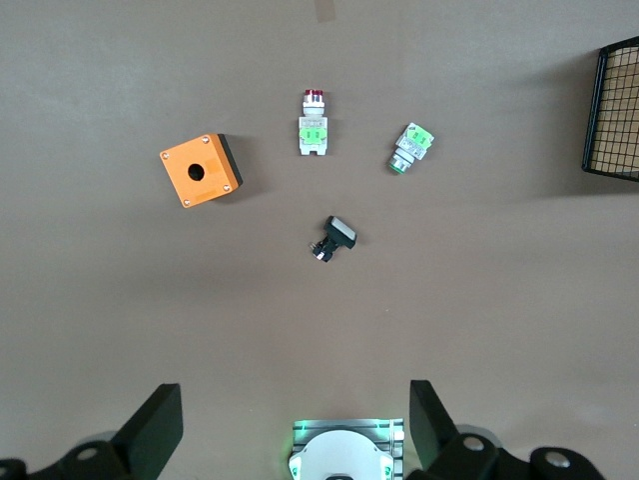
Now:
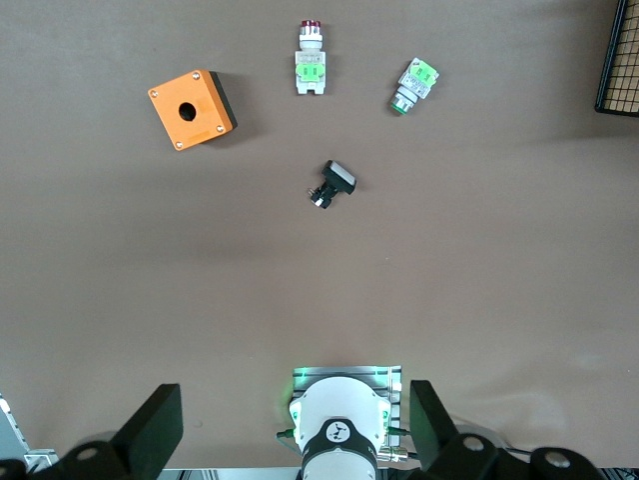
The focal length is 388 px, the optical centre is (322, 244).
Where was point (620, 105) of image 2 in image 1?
[605, 166]
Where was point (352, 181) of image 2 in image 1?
[353, 236]
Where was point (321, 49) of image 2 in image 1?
[324, 115]
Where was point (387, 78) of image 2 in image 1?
[385, 140]
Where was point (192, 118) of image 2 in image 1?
[200, 178]
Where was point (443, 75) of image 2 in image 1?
[438, 138]
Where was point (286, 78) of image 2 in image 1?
[289, 140]
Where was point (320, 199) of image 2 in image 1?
[322, 253]
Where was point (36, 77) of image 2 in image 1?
[55, 139]
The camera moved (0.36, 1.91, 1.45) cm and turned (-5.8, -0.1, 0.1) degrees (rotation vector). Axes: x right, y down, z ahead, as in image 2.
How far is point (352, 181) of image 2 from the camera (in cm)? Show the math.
Same point in image 1: (353, 236)
Lens distortion: small
Corrected for the turn = (353, 236) rotated by (5.8, 0.1, -0.1) degrees = (354, 196)
Disparity in y = 196 - 181 = 15 px
Pixels from centre = 196 - 244 = -48 px
Depth = (focal length * move down - pixels from centre * move ahead) / disparity = (388 * 1.91 - (-48) * 1.45) / 15 = (741.08 - (-69.6)) / 15 = 810.68 / 15 = 54.0 cm
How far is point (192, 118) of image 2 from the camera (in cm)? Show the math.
Same point in image 1: (200, 178)
Lens distortion: small
Corrected for the turn = (200, 178) rotated by (5.8, 0.1, -0.1) degrees = (198, 137)
Disparity in y = 137 - 118 = 19 px
Pixels from centre = 137 - 244 = -107 px
Depth = (focal length * move down - pixels from centre * move ahead) / disparity = (388 * 1.91 - (-107) * 1.45) / 19 = (741.08 - (-155.15)) / 19 = 896.23 / 19 = 47.2 cm
